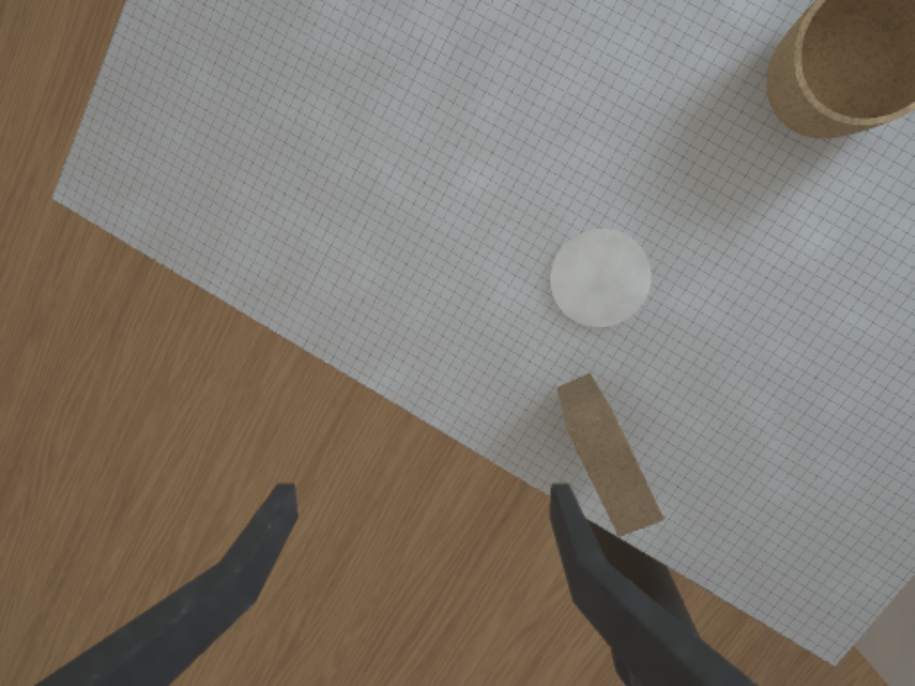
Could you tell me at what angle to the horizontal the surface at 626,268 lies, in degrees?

0°

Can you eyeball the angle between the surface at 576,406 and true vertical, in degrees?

0°

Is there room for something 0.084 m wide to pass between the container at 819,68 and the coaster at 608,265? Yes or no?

yes

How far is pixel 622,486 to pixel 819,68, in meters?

0.387 m

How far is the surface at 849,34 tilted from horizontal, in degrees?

0°

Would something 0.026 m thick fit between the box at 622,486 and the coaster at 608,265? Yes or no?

yes

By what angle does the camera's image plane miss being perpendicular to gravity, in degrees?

11°

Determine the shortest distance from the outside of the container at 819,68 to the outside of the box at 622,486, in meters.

0.267 m

